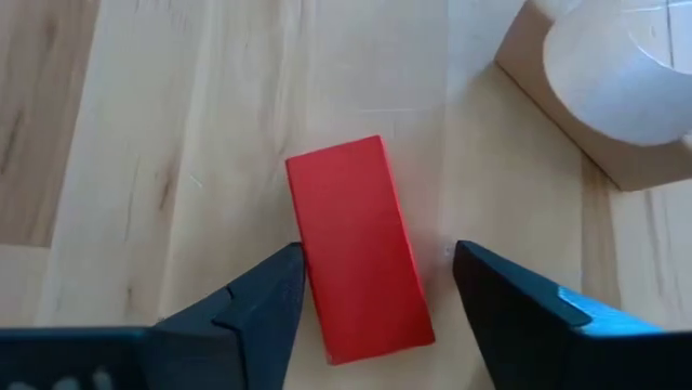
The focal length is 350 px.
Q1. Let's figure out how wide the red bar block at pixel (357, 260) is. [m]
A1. 0.029

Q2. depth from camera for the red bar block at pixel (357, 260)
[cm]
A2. 9.8

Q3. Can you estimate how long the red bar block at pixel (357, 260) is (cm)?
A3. 5.9

